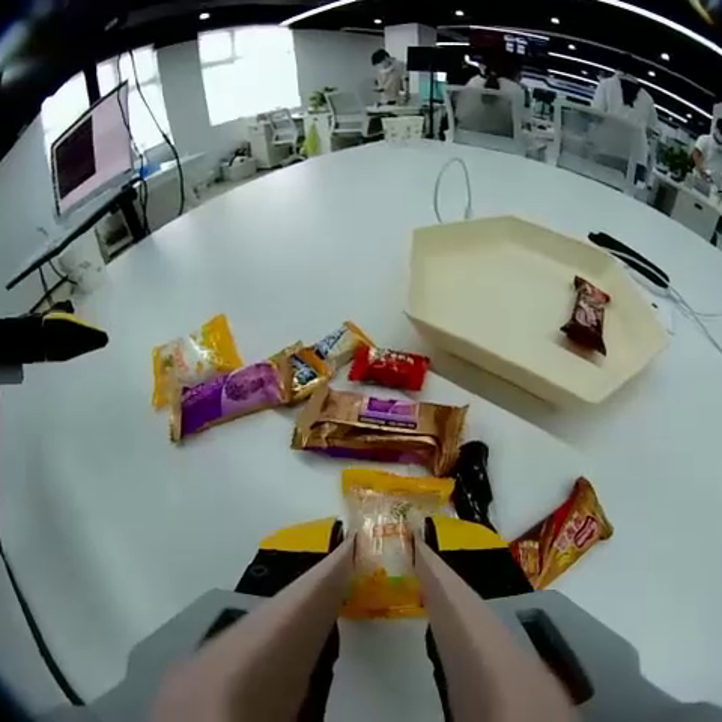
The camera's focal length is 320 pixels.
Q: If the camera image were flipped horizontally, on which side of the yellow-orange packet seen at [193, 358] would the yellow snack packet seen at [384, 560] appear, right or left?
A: Left
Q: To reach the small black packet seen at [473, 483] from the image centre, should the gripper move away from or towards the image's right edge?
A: Towards
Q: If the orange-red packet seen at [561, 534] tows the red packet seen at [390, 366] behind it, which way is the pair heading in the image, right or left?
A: Right
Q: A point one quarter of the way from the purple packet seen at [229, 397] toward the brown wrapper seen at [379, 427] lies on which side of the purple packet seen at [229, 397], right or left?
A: Right
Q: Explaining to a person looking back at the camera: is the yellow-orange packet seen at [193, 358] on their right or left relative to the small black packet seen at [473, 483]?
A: Right
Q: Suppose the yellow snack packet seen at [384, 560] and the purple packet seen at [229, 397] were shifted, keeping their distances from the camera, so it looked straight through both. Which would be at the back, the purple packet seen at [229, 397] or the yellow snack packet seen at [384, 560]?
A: The purple packet
